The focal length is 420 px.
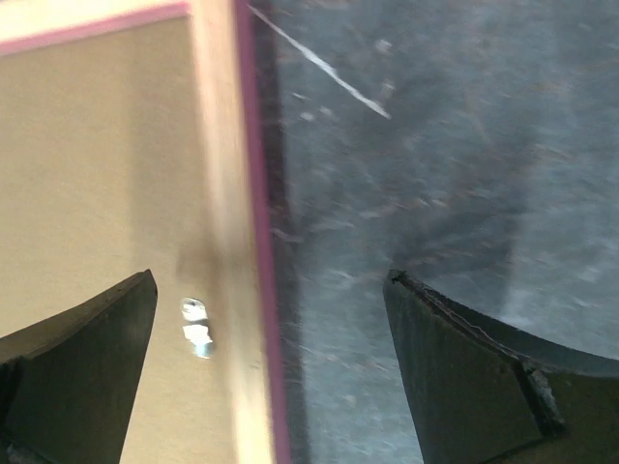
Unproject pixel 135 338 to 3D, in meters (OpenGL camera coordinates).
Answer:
(-0.053, -0.032, -0.122)

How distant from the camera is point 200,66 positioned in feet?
0.51

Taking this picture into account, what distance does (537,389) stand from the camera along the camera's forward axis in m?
0.07

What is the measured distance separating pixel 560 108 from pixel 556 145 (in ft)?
0.04

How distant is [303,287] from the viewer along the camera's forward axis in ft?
0.54

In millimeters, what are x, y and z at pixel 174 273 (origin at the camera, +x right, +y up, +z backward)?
(-57, -17, -173)

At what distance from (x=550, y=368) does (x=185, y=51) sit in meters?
0.15

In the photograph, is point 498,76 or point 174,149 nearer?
point 498,76

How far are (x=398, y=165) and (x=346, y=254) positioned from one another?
37mm

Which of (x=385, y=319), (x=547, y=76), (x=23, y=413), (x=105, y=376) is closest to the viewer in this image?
(x=23, y=413)

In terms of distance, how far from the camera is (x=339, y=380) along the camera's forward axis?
16.6 cm

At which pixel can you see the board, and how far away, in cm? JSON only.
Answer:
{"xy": [41, 214], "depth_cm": 18.2}

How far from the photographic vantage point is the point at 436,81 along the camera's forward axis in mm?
143

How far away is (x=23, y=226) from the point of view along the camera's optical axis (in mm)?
185

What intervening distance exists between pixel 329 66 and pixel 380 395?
0.12m

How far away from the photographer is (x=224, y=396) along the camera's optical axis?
17.8 cm

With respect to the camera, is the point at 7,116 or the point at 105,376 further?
the point at 7,116

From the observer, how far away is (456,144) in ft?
0.48
